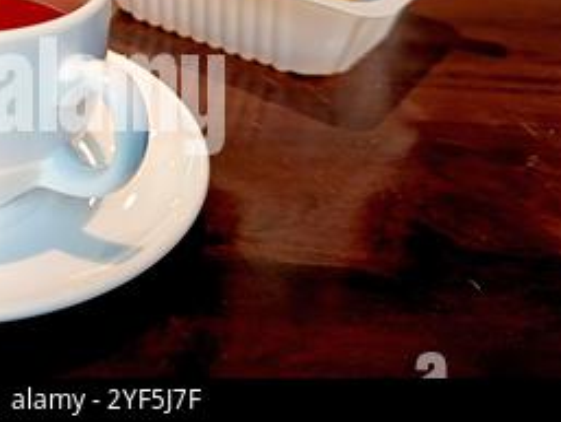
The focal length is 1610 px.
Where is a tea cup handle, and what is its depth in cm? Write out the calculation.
Pixel: (125, 134)
Endpoints: (84, 195), (118, 68)
Span in pixels = √((118 − 84)² + (195 − 68)²) = 131 px
Physical span ≈ 3.6 cm
Depth = focal length × physical span / span in pixels = 1610 × 3.6 / 131 = 44.2 cm
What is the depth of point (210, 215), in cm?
48.8
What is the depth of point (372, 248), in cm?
47.8
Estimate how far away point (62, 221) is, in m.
0.463
